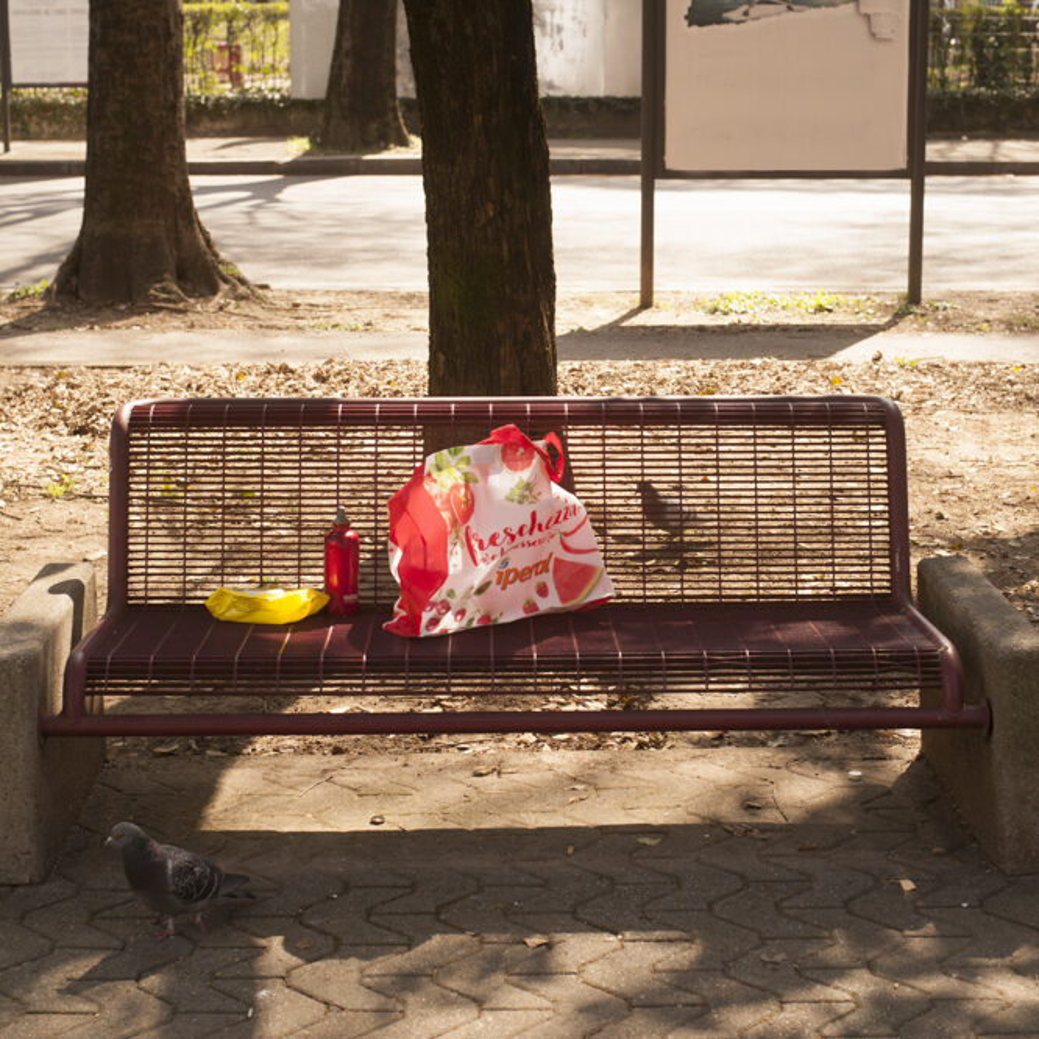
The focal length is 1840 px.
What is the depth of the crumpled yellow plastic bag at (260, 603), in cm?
471.1
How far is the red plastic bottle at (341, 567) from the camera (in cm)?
476.2
